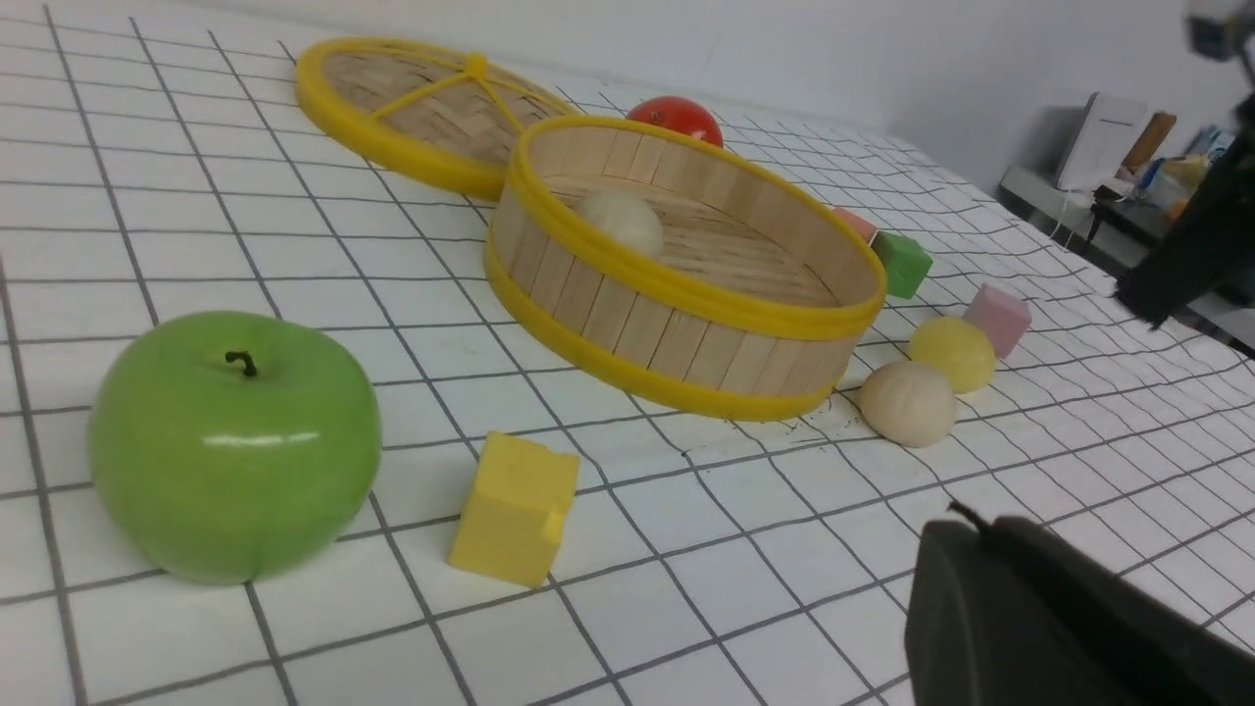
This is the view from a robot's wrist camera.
If the picture were rotated 270 degrees clockwise, would the yellow cube @ x=507, y=540 appear above or below the green apple?
above
Dragging a cursor across the photo from the left edge to the right edge, which would it pass first, the green apple or the yellow cube @ x=507, y=540?
the green apple
Flicking between left and right images of a stereo camera here, which would appear to jump less: the green cube @ x=904, y=258 or the yellow cube @ x=507, y=540?
the green cube
